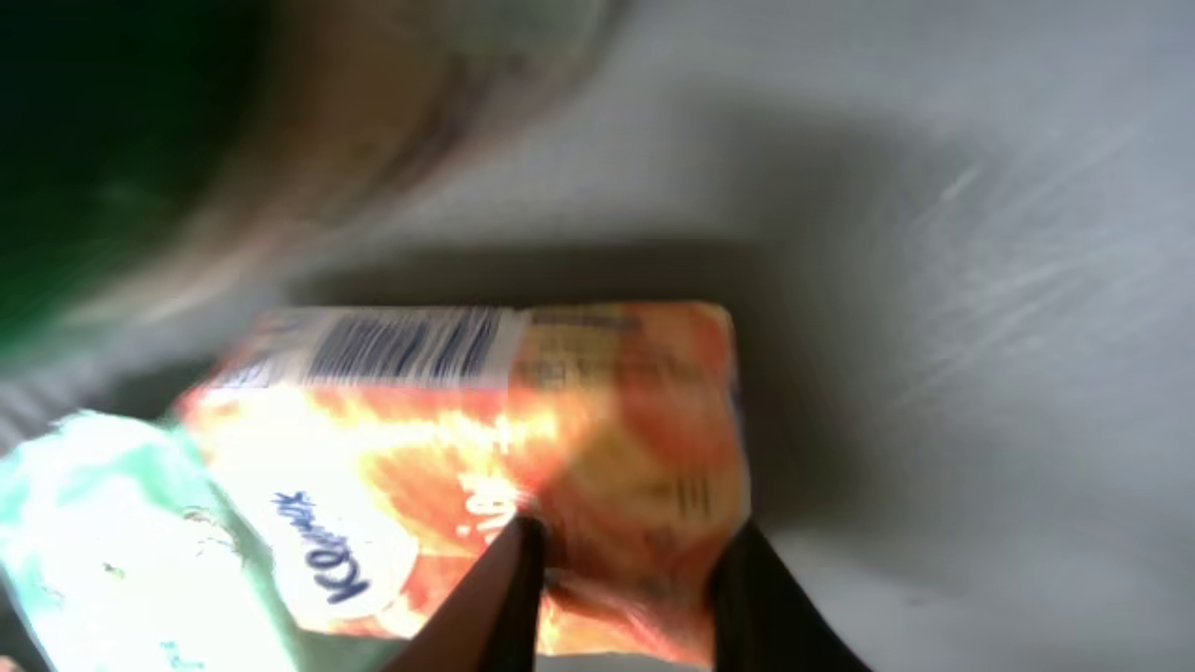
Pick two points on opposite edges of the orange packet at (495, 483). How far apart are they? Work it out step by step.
Real size ≈ 7.3 cm
Opposite edges: (219, 483), (747, 483)
Apparent size = 747 - 219 = 528 px
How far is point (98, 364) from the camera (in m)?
0.12
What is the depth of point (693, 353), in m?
0.08
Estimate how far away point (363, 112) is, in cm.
8.7
